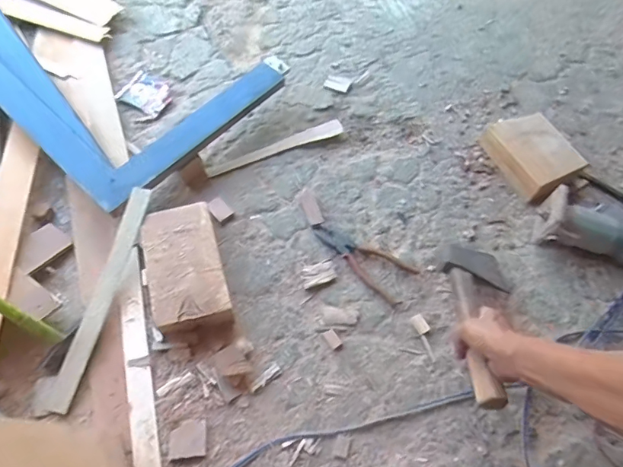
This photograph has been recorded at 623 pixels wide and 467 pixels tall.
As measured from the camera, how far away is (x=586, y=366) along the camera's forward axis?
474 millimetres

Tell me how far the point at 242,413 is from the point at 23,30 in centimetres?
97.1

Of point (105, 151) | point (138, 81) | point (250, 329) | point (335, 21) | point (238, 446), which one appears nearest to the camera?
point (238, 446)

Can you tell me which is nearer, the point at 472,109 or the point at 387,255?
the point at 387,255

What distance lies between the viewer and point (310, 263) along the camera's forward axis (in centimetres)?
83.4

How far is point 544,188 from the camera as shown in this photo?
2.803ft

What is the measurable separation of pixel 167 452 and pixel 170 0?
1.01m

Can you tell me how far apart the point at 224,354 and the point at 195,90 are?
1.953 feet

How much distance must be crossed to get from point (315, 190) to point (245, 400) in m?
0.41

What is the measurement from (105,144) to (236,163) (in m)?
0.26

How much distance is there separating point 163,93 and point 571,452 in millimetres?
1008

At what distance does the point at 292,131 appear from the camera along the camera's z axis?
96.5cm

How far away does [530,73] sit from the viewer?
41.33 inches

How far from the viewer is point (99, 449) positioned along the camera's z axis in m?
0.61

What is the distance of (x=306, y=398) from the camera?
731 mm

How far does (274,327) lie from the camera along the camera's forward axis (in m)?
0.78

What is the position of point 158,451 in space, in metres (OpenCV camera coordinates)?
(-0.220, 0.313, 0.665)

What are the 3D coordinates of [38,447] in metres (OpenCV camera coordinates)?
(-0.279, 0.219, 0.474)

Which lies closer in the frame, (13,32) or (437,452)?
(437,452)

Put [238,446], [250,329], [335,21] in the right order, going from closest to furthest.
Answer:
[238,446] < [250,329] < [335,21]

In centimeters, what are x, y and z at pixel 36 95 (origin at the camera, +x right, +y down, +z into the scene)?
(-53.2, -26.8, 90.0)

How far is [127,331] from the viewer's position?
0.75 metres

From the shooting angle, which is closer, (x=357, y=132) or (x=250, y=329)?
(x=250, y=329)
